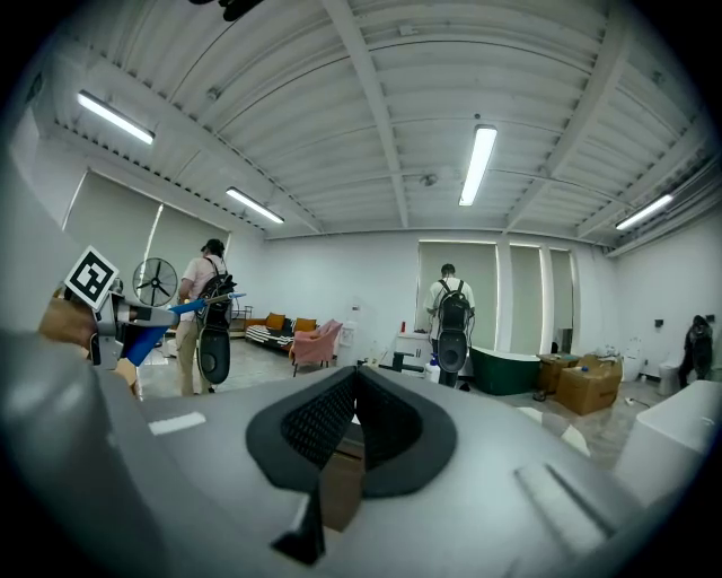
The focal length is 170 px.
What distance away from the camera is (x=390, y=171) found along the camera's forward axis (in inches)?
68.51

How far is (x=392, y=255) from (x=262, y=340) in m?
3.108

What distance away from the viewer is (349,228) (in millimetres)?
3447

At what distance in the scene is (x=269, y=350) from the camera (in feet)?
10.222

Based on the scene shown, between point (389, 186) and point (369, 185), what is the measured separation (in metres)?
0.296

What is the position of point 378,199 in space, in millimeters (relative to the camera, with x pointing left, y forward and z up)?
(-340, 2591, 1359)

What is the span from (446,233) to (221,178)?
13.484 ft

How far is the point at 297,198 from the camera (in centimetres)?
269.5

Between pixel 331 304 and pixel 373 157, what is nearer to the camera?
pixel 373 157

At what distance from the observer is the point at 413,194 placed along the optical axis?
2366 millimetres

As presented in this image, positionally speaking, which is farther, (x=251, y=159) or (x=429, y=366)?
(x=251, y=159)

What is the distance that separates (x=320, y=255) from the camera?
377.8 centimetres

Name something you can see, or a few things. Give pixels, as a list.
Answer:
- squeegee (194, 305)

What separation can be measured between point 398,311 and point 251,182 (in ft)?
10.383

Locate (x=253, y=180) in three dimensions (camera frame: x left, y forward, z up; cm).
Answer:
(148.8, 199.3, 147.1)

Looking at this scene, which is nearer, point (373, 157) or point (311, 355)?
point (373, 157)

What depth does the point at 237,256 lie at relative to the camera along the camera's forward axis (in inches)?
142.79

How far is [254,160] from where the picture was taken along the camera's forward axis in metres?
1.778
